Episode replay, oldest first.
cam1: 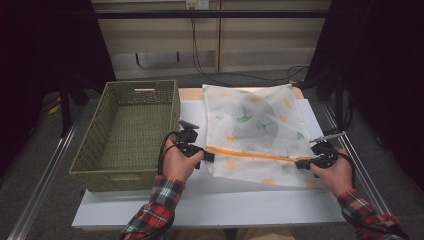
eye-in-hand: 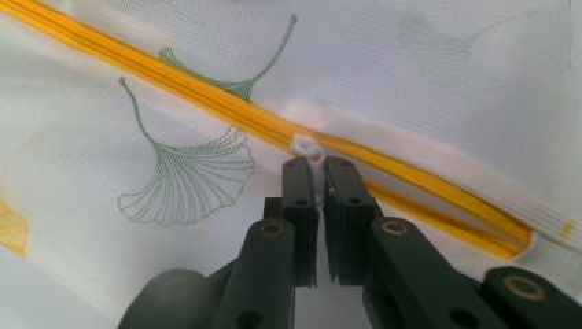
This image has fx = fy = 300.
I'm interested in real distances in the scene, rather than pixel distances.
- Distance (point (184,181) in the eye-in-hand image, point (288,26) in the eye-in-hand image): 9.2 cm.
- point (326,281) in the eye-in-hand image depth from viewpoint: 10.6 cm.
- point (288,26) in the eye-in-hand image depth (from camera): 14.4 cm.
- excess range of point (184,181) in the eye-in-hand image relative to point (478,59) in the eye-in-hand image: 2.1 cm.
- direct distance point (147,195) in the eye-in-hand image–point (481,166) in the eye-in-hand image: 15.7 cm.
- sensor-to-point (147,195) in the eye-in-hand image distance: 15.3 cm.
